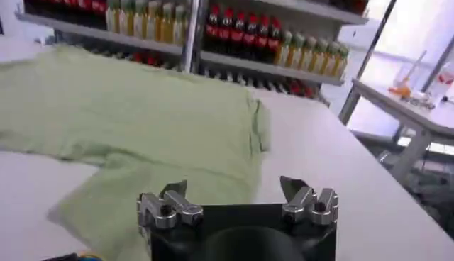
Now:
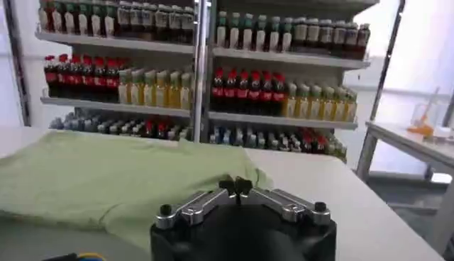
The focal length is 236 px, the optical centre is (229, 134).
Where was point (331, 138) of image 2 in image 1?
[317, 92]
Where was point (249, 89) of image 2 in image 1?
[244, 31]
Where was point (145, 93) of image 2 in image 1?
[135, 23]
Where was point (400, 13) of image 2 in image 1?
out of view
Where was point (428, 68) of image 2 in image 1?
[421, 33]
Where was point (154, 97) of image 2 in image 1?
[145, 29]
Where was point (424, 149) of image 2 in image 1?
[402, 108]
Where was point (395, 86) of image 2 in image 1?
[385, 49]
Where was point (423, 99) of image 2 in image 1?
[408, 64]
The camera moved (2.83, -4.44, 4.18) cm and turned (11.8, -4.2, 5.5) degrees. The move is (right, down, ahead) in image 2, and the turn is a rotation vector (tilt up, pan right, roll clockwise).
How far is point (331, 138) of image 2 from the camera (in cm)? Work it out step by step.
Match in image 1: (317, 92)
Lens distortion: small
Without the rotation = (317, 92) rotated by (-11.8, 4.2, -5.5) degrees = (333, 131)
Disparity in y = 131 - 138 = -7 px, too small to triangulate
Depth ≈ 154.9 cm
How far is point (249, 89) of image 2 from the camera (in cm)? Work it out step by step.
Match in image 1: (244, 31)
Lens distortion: small
Without the rotation = (244, 31) rotated by (-11.8, 4.2, -5.5) degrees = (253, 83)
Disparity in y = 83 - 89 = -6 px, too small to triangulate
Depth ≈ 138.1 cm
